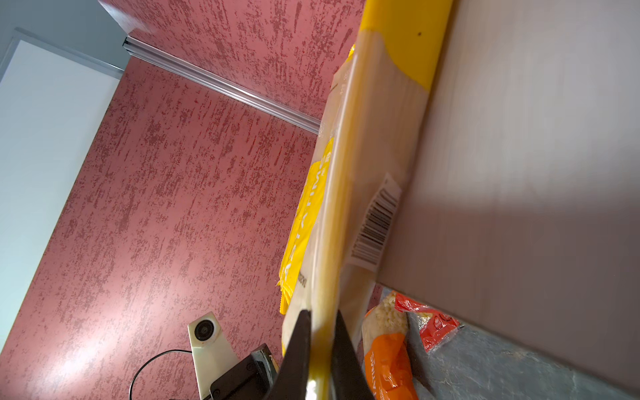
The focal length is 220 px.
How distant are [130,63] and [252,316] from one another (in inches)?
31.17

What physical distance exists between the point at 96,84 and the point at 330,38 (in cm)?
71.0

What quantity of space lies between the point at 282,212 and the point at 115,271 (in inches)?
19.08

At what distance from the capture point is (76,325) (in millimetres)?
602

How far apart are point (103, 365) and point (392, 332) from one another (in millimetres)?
772

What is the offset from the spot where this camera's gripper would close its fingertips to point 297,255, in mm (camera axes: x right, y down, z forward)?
(-16, 1, 109)

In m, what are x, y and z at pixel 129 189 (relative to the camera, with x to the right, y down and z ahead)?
(-0.533, -0.013, 0.644)

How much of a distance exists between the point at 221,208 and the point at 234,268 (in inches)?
6.98

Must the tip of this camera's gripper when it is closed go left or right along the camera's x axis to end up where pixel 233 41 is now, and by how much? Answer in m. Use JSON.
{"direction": "left", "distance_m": 0.180}

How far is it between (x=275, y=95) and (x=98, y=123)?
51.4cm

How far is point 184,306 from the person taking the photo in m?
0.66

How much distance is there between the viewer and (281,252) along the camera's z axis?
28.29 inches

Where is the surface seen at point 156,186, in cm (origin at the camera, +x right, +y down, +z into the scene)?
(-46.7, -2.1, 65.8)

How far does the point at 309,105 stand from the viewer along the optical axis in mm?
664

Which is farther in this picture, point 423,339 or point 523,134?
point 423,339

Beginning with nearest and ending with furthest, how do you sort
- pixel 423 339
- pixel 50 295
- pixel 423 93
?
1. pixel 423 93
2. pixel 423 339
3. pixel 50 295

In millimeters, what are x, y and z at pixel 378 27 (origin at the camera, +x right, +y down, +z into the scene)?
(23, -57, 83)

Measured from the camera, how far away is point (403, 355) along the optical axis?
1.647ft

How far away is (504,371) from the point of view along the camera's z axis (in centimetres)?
34.2

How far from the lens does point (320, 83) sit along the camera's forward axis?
53.9cm

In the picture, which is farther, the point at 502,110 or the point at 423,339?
the point at 423,339

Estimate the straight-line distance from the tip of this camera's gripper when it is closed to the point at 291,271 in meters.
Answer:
0.11

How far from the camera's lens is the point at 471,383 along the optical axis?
1.243ft

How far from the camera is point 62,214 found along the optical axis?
2.000ft

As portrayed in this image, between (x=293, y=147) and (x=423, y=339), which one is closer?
(x=423, y=339)

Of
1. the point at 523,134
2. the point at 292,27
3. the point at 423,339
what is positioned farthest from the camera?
the point at 423,339

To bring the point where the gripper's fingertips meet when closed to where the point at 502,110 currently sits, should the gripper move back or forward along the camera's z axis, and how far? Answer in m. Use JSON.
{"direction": "back", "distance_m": 0.026}
